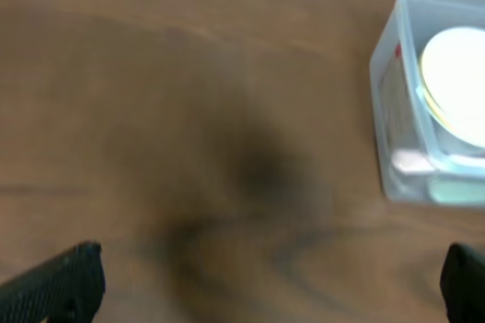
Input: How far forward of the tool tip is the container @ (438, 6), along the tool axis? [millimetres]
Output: 272 millimetres
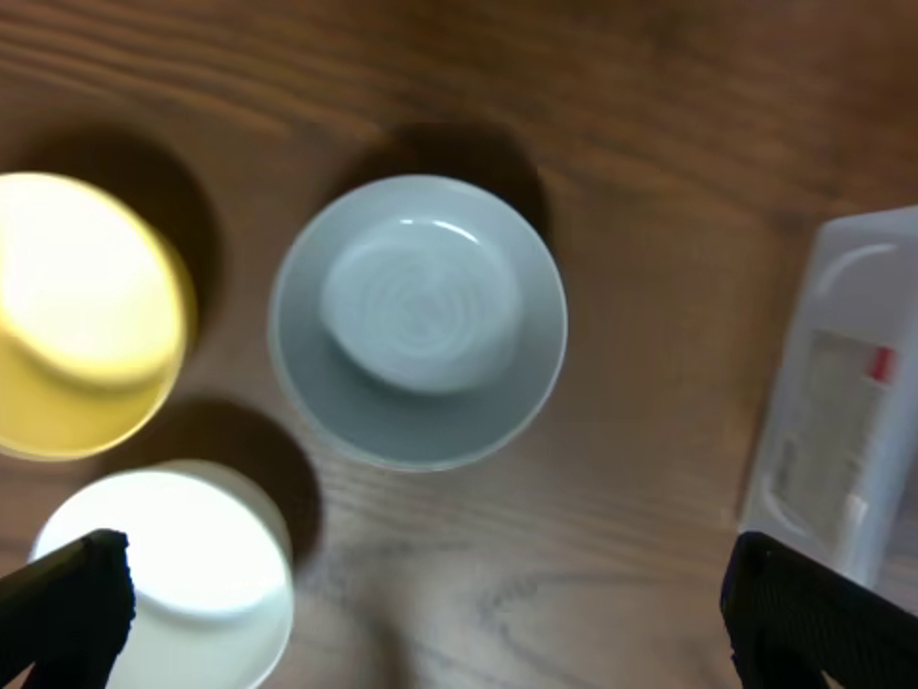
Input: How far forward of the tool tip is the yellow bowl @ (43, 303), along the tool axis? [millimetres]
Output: 207 millimetres
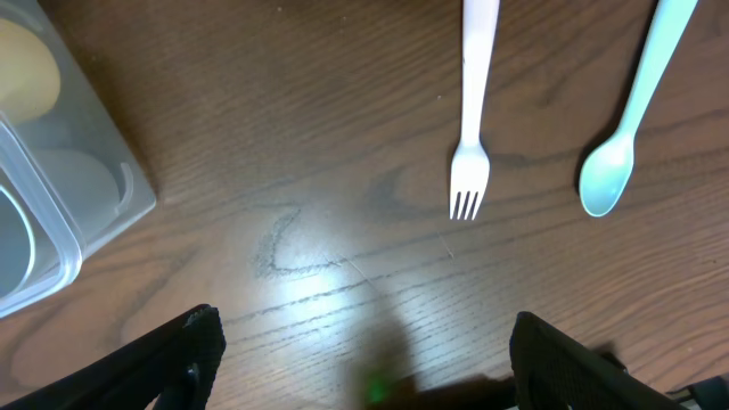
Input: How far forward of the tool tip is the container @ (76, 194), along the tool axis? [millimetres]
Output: 99 millimetres
